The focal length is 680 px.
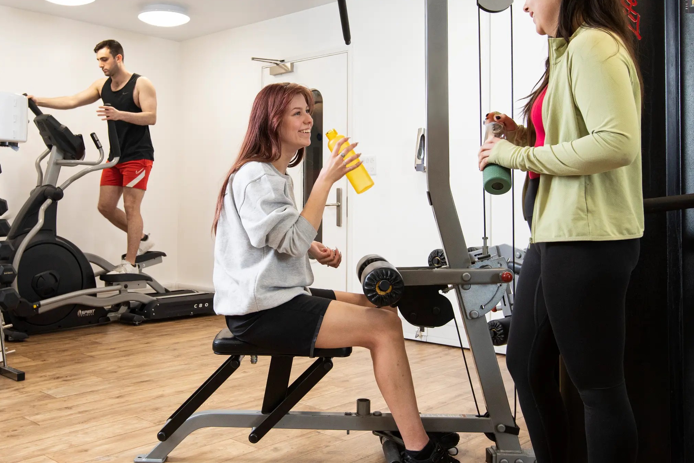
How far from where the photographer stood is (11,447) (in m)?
2.21

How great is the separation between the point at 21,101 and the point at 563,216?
10.4ft

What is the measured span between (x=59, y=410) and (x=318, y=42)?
3.23 metres

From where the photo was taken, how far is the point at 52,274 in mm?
4121

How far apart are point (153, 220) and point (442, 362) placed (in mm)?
3141

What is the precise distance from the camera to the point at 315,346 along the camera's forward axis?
1.90 metres

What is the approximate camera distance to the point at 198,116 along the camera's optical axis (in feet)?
19.1

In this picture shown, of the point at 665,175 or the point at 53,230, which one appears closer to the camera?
the point at 665,175

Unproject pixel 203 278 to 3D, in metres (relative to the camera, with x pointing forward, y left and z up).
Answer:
(5.82, 1.24, -0.41)

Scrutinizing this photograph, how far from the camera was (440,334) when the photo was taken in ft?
14.2

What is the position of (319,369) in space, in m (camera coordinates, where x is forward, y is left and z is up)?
(1.96, 0.08, -0.39)

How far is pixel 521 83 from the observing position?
3976 millimetres

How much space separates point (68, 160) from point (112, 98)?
0.62 m

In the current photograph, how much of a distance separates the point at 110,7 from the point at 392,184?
251 centimetres

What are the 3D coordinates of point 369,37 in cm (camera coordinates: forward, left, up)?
(461, -15, 133)

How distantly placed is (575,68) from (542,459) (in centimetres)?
93

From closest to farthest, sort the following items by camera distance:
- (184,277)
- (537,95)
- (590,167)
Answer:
(590,167) → (537,95) → (184,277)

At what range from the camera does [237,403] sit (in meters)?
2.80

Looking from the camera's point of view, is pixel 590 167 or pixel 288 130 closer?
pixel 590 167

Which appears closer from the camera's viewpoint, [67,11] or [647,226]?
[647,226]

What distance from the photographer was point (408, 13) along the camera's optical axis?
440 centimetres

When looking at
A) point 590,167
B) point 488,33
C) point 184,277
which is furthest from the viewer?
point 184,277

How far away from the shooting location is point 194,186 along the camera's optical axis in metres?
5.86
